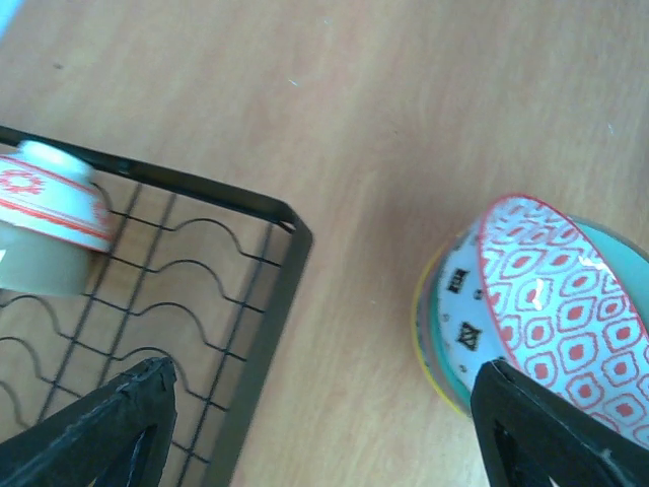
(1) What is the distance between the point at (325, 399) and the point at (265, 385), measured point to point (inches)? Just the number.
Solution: 1.8
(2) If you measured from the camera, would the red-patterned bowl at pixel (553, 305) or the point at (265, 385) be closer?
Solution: red-patterned bowl at pixel (553, 305)
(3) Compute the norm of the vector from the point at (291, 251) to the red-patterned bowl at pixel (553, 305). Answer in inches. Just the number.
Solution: 6.0
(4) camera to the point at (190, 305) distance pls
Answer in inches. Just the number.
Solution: 12.7
